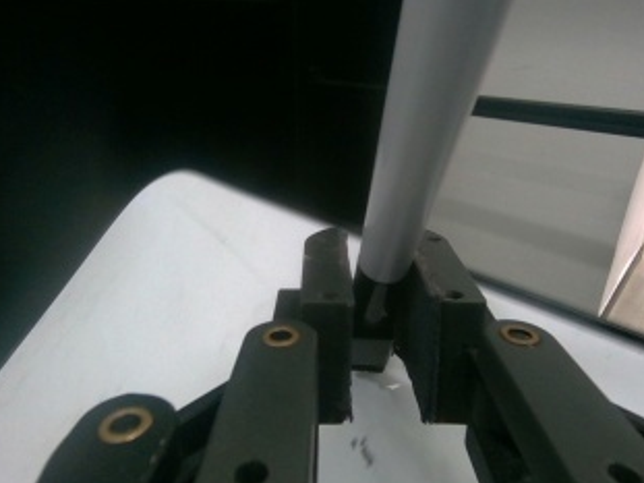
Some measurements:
Depth-wise, the surface at (x=179, y=133) or the small dark scribble seen at (x=363, y=446): which comes first? the small dark scribble seen at (x=363, y=446)
Say the depth of the surface at (x=290, y=179). approx. 1248 millimetres
How far away from the viewer does the surface at (x=110, y=173) sit? approx. 851 millimetres
